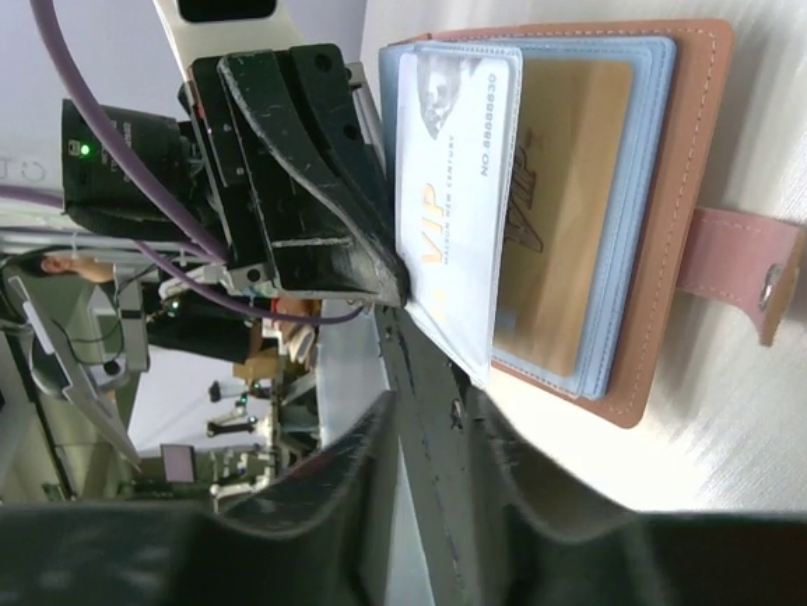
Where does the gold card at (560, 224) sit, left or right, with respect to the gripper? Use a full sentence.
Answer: To center on the gold card at (560, 224), the arm must translate right.
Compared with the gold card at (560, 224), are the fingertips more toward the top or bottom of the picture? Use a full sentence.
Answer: The fingertips are nearer the bottom of the picture than the gold card at (560, 224).
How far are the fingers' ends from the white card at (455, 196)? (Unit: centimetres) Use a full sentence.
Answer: The white card at (455, 196) is located 5.8 centimetres from the end effector's fingertips.
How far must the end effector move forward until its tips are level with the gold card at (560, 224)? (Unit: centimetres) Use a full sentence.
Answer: Counting only the direction the gripper points, the gold card at (560, 224) is ahead of the jaw tips by 4.0 centimetres.
